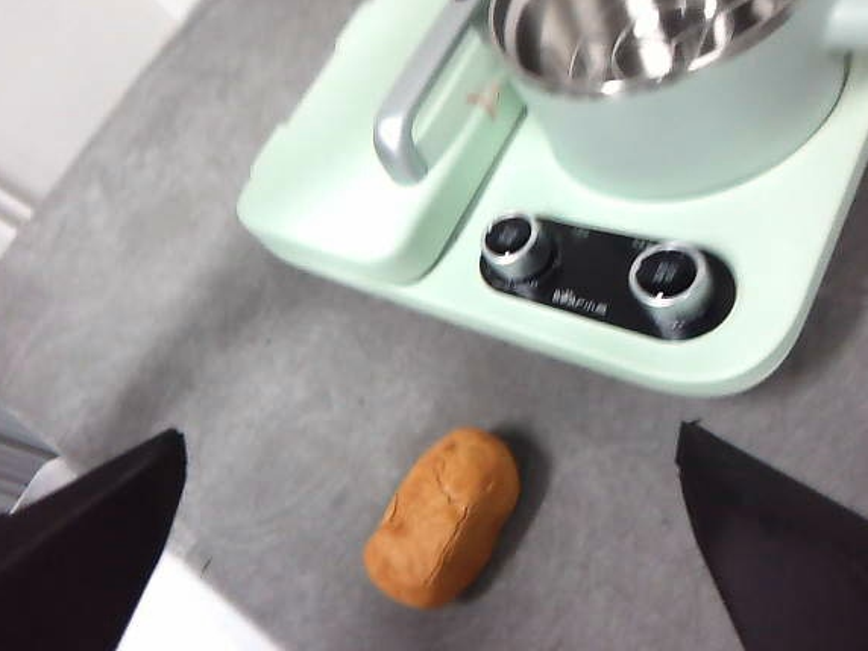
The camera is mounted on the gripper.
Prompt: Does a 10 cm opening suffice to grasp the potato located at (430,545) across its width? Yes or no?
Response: Yes

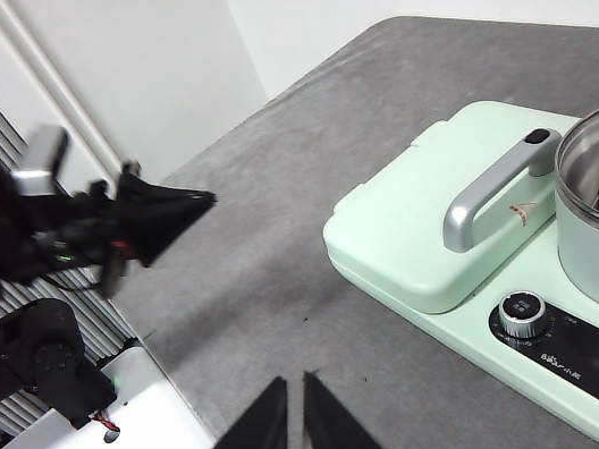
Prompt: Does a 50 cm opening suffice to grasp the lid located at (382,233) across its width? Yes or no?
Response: Yes

